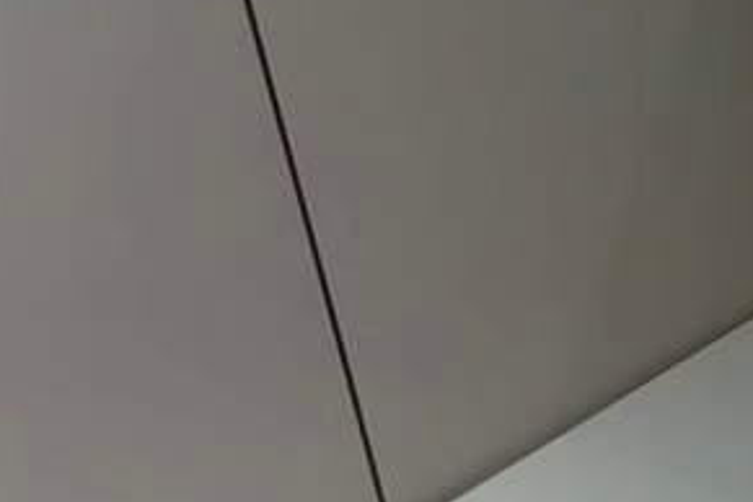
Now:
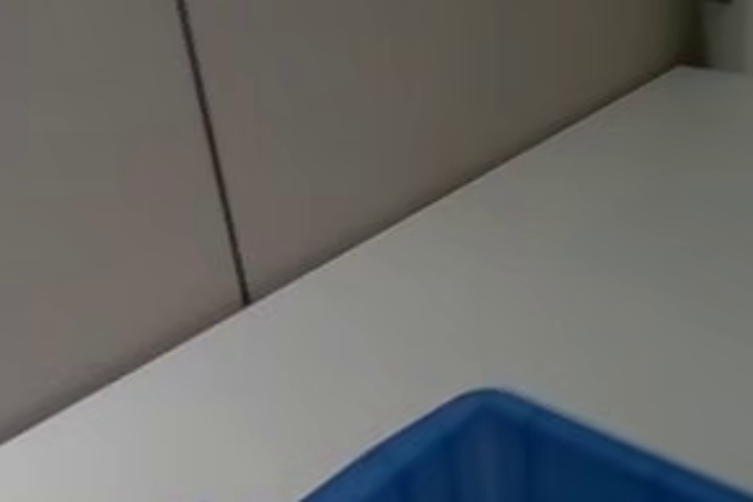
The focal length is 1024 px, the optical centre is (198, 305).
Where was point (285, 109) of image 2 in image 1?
[420, 350]
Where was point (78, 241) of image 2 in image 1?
[227, 486]
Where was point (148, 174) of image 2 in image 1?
[291, 420]
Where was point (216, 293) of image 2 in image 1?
out of view
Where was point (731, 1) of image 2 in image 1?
out of view
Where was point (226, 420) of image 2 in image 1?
out of view
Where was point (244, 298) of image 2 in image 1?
out of view
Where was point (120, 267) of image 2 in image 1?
out of view
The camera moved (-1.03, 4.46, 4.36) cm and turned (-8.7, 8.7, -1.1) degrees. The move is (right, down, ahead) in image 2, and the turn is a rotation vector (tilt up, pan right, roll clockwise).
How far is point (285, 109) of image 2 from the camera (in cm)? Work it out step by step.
Same point in image 1: (420, 350)
Lens distortion: small
Corrected for the turn = (420, 350) rotated by (8.7, -8.7, 1.1) degrees = (262, 197)
Disparity in y = 197 - 109 = 88 px
Pixels from centre = 197 - 305 = -108 px
Depth = (focal length × move down - pixels from centre × move ahead) / disparity = (1024 × 4.46 - (-108) × 4.36) / 88 = (4567.04 - (-470.88)) / 88 = 5037.92 / 88 = 57.2 cm
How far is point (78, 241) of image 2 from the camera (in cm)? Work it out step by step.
Same point in image 1: (227, 486)
Lens distortion: small
Corrected for the turn = (227, 486) rotated by (8.7, -8.7, 1.1) degrees = (69, 328)
Disparity in y = 328 - 241 = 87 px
Pixels from centre = 328 - 305 = 23 px
Depth = (focal length × move down - pixels from centre × move ahead) / disparity = (1024 × 4.46 - 23 × 4.36) / 87 = (4567.04 - 100.28) / 87 = 4466.76 / 87 = 51.3 cm
